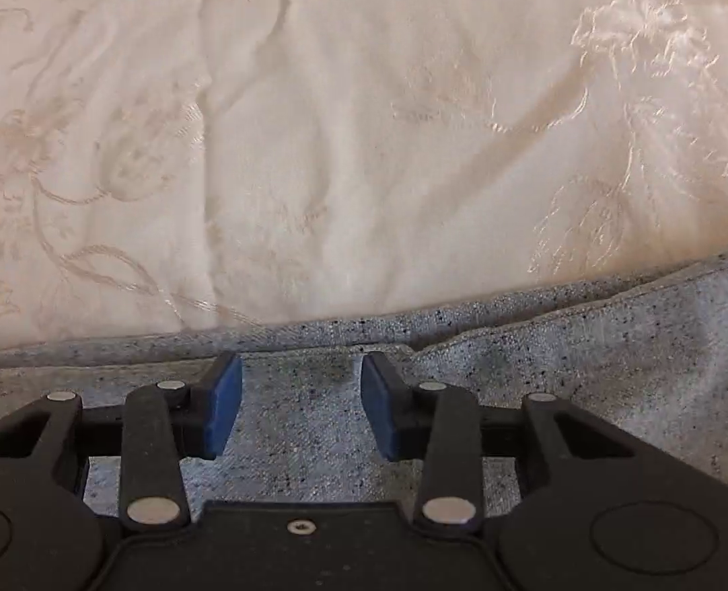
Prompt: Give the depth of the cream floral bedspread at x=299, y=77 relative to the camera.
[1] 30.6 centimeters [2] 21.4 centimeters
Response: 2

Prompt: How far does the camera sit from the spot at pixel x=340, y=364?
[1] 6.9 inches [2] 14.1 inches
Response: 1

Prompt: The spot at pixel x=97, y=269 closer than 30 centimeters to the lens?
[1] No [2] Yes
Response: 2

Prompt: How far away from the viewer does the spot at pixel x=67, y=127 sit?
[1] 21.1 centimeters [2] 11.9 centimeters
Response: 1

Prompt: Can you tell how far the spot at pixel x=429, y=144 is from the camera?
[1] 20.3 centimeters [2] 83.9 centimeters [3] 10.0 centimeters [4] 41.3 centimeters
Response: 1

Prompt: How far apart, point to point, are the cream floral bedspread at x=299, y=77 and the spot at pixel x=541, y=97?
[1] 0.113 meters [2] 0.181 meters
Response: 1

